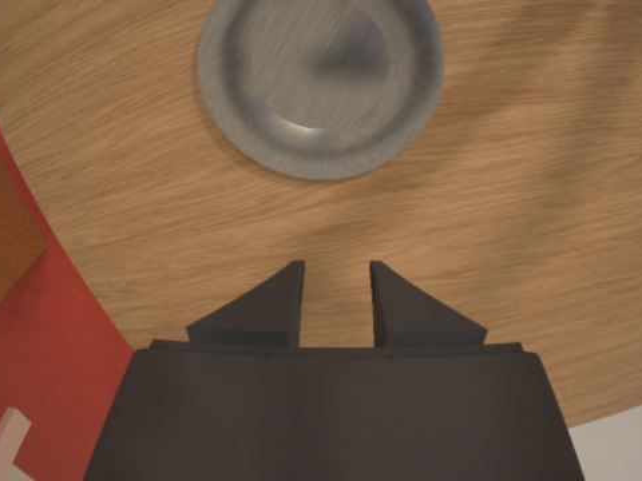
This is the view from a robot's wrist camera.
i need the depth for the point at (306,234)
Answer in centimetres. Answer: 39.6
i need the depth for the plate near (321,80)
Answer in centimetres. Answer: 30.8
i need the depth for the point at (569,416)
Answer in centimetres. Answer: 57.5
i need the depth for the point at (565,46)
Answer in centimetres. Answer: 27.2
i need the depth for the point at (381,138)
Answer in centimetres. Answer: 32.4
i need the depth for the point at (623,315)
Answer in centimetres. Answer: 43.7
